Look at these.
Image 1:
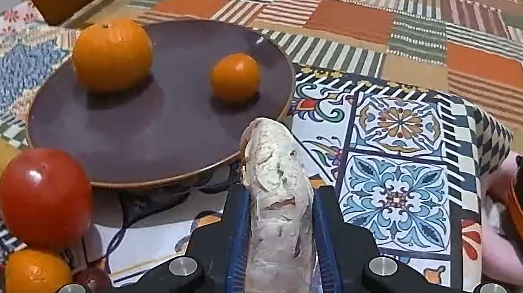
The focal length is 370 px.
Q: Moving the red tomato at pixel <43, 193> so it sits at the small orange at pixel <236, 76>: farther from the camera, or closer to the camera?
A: Farther
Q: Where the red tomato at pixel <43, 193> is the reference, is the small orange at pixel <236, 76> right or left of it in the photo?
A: Right
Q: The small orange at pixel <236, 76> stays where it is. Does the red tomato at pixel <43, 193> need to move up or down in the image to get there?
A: Up
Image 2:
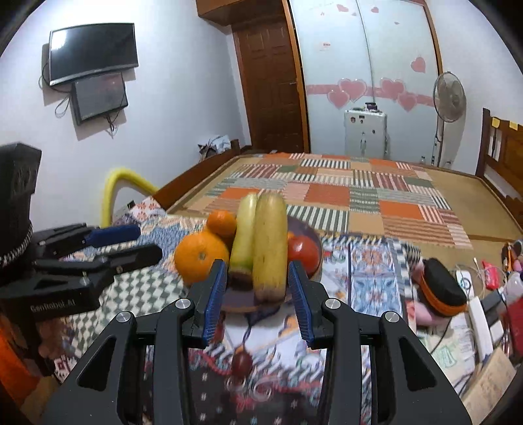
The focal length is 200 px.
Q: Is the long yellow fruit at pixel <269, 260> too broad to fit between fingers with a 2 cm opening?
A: Yes
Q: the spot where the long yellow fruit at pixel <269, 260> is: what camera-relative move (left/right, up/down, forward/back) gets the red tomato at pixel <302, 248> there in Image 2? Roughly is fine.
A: 4 cm to the left / 1 cm down / 3 cm back
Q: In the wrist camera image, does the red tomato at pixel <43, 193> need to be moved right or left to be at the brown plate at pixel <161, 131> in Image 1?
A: Right
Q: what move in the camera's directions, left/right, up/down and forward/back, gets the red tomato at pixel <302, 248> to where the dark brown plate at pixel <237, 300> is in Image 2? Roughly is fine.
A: 7 cm to the left / 6 cm down / 0 cm back
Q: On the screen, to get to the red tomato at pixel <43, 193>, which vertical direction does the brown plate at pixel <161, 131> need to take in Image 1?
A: Down
